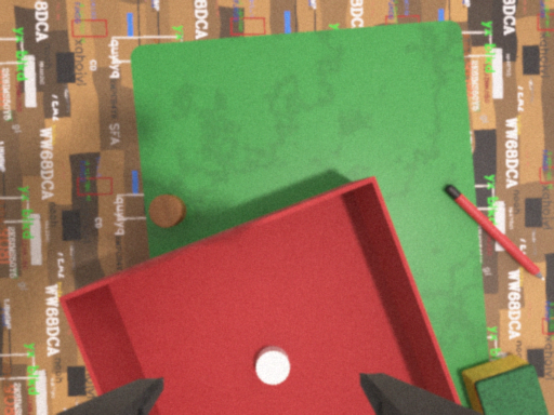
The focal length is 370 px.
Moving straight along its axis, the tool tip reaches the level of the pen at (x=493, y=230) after 22.8 cm.
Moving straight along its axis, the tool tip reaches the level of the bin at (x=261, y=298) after 23.4 cm.
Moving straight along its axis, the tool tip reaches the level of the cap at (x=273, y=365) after 22.4 cm.
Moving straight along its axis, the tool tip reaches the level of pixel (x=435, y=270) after 23.8 cm.
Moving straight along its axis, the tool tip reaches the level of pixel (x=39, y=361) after 23.8 cm.
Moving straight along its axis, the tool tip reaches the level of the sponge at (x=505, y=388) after 21.5 cm.
